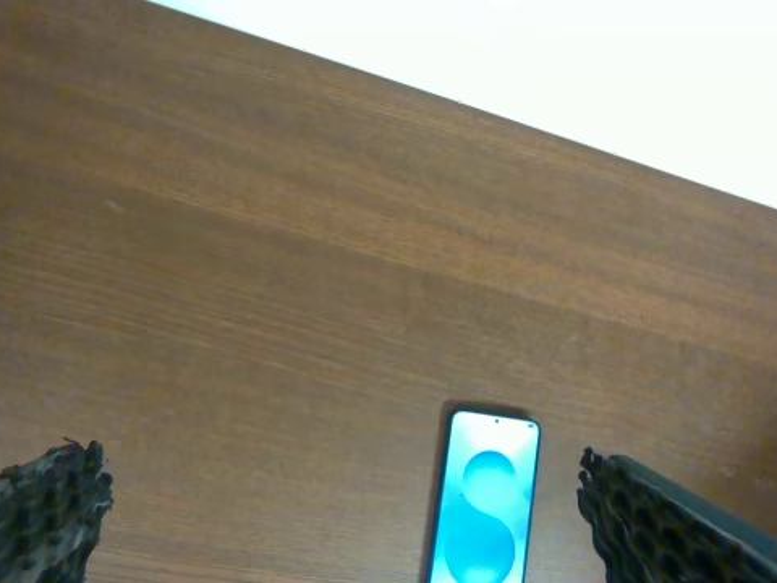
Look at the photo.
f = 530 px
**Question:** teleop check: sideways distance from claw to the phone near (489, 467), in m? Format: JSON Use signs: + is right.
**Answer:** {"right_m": 0.104}

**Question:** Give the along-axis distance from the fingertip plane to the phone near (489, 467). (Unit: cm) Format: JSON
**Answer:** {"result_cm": 23.6}

